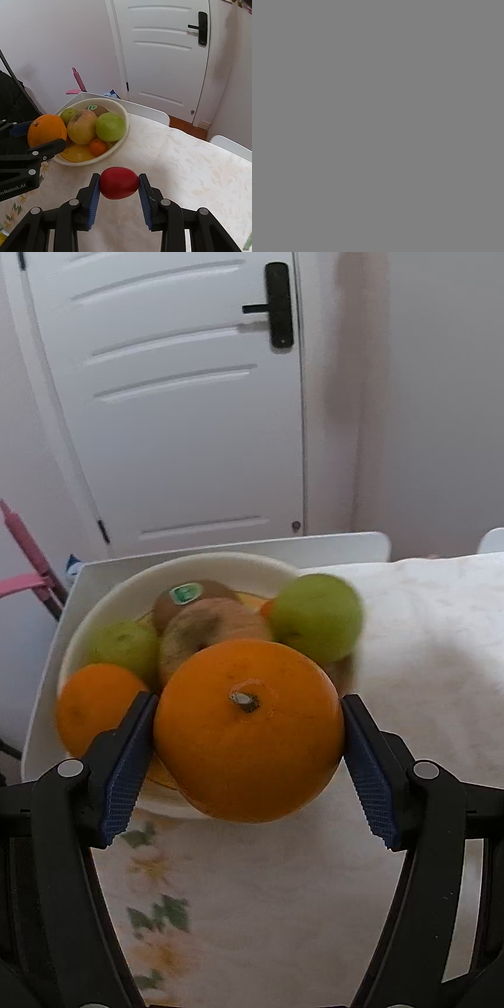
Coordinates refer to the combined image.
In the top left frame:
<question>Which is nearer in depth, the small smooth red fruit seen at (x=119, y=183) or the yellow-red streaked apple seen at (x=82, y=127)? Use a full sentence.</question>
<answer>Depth-wise, of the small smooth red fruit seen at (x=119, y=183) and the yellow-red streaked apple seen at (x=82, y=127), the nearer is the small smooth red fruit.</answer>
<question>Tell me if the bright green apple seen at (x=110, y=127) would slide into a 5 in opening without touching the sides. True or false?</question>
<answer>True</answer>
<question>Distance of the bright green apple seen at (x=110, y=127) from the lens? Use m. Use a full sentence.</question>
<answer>The distance between the lens and the bright green apple seen at (x=110, y=127) is 0.216 m.</answer>
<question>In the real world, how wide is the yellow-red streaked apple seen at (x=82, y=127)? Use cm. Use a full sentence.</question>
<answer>The yellow-red streaked apple seen at (x=82, y=127) is roughly 6.8 cm across.</answer>
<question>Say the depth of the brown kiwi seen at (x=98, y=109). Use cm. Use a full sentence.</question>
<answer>The brown kiwi seen at (x=98, y=109) lies at roughly 29.3 cm from the camera.</answer>
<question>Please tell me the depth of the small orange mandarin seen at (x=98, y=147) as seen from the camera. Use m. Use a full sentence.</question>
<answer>The depth of the small orange mandarin seen at (x=98, y=147) is 0.238 m.</answer>
